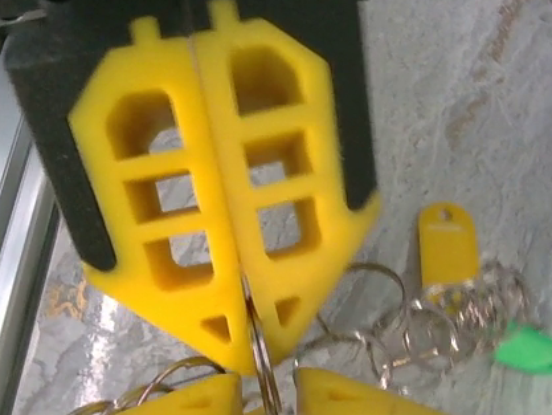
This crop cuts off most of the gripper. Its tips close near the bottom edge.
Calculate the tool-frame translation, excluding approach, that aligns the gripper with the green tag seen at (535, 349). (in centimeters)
right: 9.5 centimeters and down: 5.4 centimeters
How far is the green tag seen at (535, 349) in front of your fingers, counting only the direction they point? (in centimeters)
7.3 centimeters
